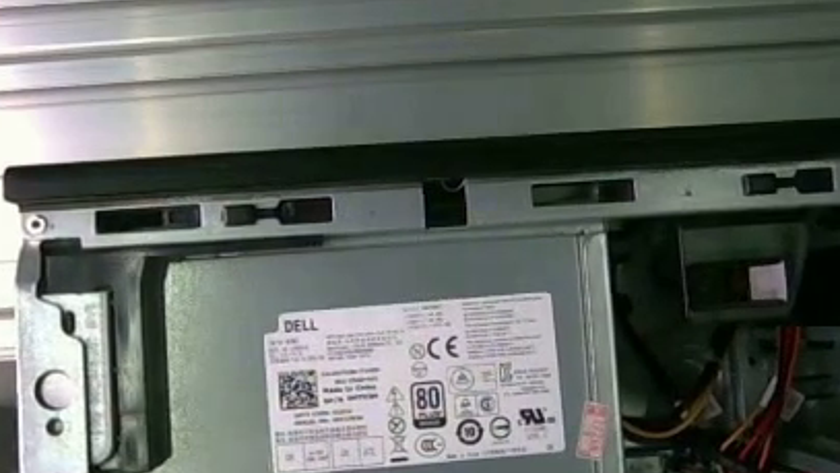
Please tell me the depth of the white label at (422, 383) as seen from the camera. Give it in inches.
Answer:
8.5
Roughly how long would you say the white label at (422, 383) is in inches?
Answer:
3.0
1 inch: is the white label at (422, 383) wider than that?
Answer:
Yes.
